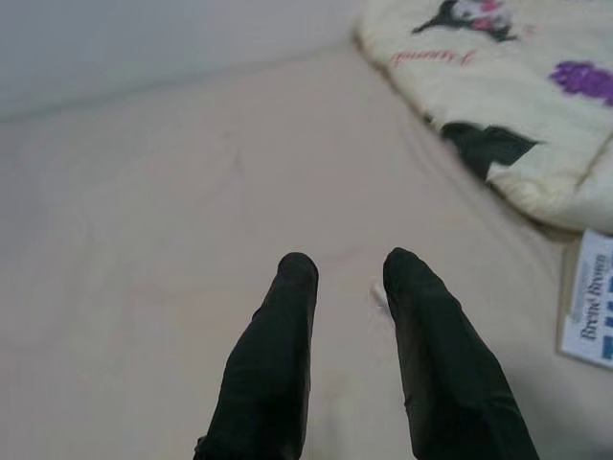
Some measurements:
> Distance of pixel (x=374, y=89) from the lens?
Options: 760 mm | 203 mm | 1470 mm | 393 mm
760 mm
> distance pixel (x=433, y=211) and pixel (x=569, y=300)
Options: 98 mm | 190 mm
190 mm
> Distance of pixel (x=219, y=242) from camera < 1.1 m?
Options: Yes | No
Yes
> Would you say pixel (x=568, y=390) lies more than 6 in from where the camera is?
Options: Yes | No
Yes
